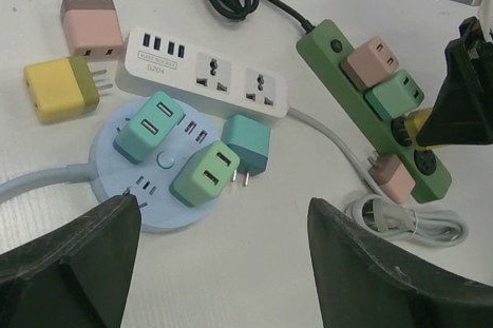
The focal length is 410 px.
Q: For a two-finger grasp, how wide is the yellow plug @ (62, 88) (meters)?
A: 0.045m
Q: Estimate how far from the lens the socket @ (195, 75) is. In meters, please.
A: 0.357m
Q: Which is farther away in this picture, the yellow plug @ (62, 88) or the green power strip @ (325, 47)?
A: the green power strip
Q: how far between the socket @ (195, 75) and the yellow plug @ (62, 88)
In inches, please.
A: 4.3in
